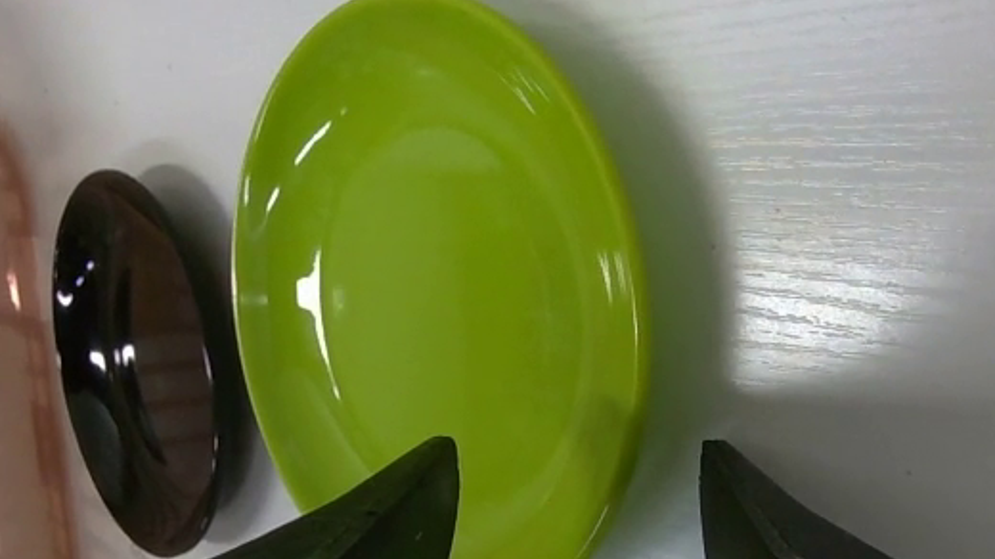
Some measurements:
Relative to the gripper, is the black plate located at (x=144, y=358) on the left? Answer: Yes
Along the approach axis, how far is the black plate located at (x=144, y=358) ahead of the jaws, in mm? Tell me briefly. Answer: About 112 millimeters.
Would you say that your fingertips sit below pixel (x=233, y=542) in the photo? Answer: No.
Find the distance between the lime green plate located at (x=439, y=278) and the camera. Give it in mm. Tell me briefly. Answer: Maybe 187 millimeters.
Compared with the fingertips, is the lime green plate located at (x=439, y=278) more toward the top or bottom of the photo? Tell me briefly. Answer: The lime green plate located at (x=439, y=278) is closer to the top edge than the fingertips.
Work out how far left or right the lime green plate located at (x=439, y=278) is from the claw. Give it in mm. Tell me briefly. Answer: 36 millimeters to the left, approximately.
